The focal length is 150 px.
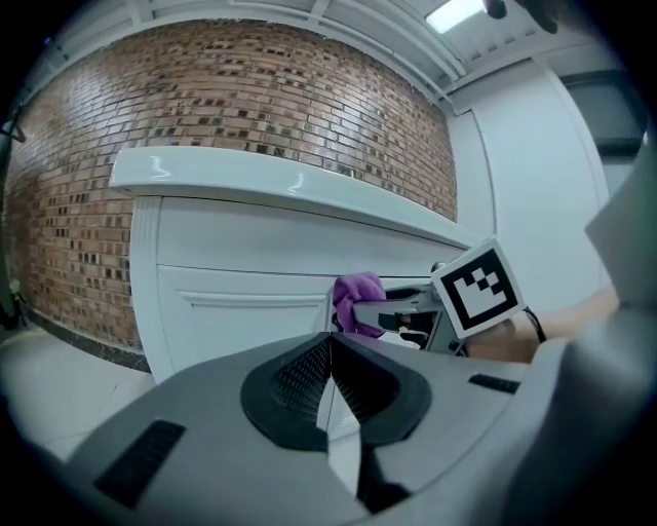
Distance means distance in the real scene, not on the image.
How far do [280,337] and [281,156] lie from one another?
0.694 meters

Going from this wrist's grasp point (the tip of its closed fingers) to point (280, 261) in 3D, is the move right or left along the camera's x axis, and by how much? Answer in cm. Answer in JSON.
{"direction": "left", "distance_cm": 7.4}

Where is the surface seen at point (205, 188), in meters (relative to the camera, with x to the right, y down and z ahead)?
(-0.130, -0.074, 0.130)

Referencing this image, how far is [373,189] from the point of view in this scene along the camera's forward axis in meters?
0.205

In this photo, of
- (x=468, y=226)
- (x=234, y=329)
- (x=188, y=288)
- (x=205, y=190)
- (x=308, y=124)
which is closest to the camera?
(x=205, y=190)

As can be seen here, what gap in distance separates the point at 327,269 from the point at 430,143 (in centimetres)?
154.9

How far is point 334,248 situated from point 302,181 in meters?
0.108

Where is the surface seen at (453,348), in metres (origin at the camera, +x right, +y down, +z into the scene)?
(0.114, 0.082, 0.107)

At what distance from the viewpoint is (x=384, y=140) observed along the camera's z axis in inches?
31.63

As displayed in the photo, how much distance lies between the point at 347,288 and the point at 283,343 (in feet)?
0.450

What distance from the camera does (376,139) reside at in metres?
0.778

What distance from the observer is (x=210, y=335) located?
0.176 m

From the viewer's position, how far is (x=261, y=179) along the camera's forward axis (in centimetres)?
14.7

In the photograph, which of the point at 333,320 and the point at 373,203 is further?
the point at 333,320

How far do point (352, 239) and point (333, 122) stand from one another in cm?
80.4

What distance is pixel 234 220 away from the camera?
0.178m

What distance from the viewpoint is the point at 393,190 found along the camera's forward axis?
2.810 ft

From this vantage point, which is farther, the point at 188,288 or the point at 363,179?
the point at 363,179

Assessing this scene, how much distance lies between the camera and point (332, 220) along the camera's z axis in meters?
0.230

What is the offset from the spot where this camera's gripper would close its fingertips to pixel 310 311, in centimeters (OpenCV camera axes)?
(-3.7, 3.0, 12.6)

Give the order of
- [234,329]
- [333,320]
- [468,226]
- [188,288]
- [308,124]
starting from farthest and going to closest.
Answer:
[468,226] > [308,124] > [333,320] > [234,329] > [188,288]

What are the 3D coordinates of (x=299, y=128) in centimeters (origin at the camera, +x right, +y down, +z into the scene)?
(-14.1, -61.8, 60.3)

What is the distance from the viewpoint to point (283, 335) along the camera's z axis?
0.724 ft

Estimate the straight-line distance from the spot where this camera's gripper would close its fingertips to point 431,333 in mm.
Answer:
91

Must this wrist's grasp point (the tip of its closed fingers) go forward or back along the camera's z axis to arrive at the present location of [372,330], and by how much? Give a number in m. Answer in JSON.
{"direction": "forward", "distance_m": 0.088}

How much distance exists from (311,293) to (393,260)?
0.557ft

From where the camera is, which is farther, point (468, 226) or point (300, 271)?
point (468, 226)
